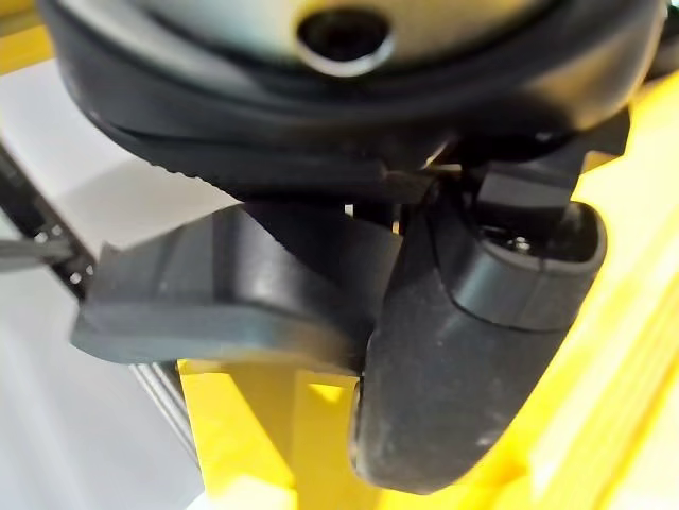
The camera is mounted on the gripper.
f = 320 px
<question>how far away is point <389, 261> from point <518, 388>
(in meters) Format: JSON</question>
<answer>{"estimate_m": 0.042}</answer>
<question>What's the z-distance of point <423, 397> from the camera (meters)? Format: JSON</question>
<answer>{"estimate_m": 0.069}</answer>
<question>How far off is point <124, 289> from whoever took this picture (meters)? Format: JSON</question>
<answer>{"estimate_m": 0.092}</answer>
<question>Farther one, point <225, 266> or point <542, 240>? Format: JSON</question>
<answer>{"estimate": "point <225, 266>"}</answer>
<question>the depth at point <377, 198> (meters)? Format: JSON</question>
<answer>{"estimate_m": 0.079}</answer>
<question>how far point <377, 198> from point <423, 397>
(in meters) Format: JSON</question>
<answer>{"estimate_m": 0.047}</answer>
